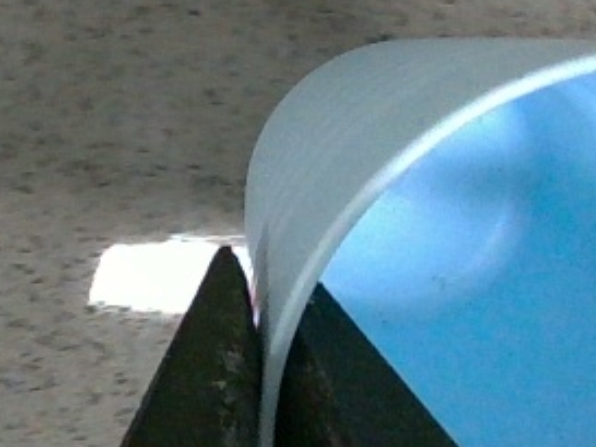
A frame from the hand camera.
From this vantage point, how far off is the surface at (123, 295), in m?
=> 0.203
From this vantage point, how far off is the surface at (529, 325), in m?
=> 0.164
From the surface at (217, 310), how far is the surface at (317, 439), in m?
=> 0.018
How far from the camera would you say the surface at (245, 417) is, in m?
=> 0.076
